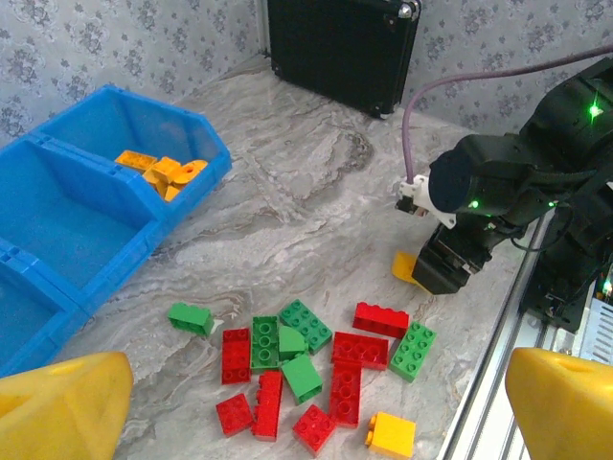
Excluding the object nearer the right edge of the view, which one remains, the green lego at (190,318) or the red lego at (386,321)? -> the green lego
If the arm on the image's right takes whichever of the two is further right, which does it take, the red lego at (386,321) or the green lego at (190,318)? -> the red lego
